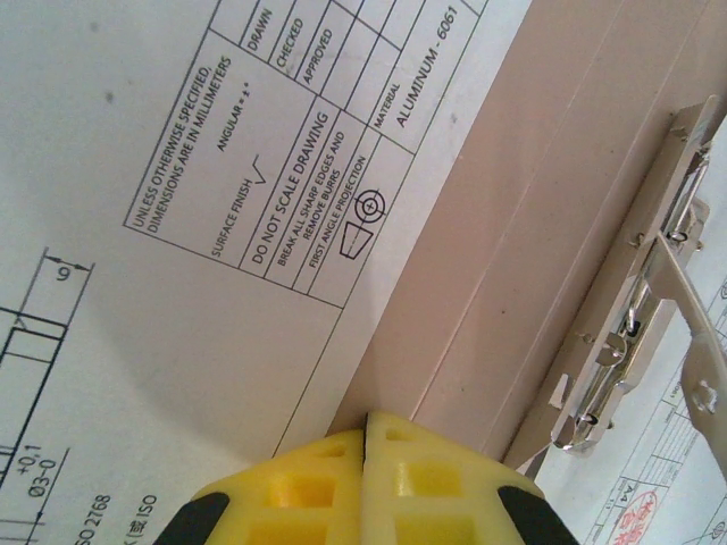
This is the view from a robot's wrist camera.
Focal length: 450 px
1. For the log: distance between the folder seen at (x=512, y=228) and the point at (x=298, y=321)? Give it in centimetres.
4.8 cm
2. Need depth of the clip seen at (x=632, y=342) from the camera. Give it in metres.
0.107 m
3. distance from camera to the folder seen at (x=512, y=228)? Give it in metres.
0.092 m
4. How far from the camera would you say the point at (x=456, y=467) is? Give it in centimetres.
6.7 cm
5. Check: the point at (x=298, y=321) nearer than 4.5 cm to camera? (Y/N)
N
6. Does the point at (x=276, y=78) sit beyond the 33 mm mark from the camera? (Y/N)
Y
